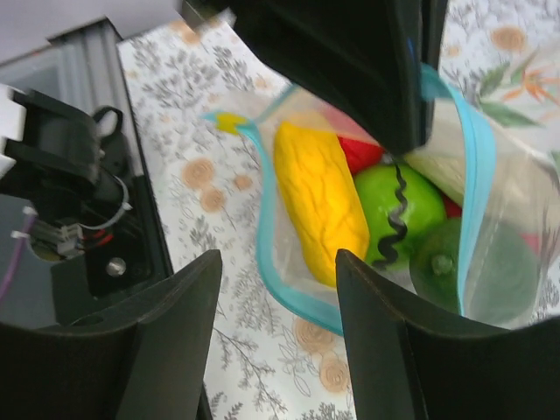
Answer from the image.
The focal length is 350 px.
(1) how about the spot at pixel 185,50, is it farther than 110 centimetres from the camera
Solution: No
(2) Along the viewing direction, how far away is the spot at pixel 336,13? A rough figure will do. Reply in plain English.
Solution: From where the picture was taken, the spot at pixel 336,13 is about 11 centimetres away.
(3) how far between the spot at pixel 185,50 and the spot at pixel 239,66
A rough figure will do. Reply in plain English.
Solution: The distance separating the spot at pixel 185,50 and the spot at pixel 239,66 is roughly 9 centimetres.
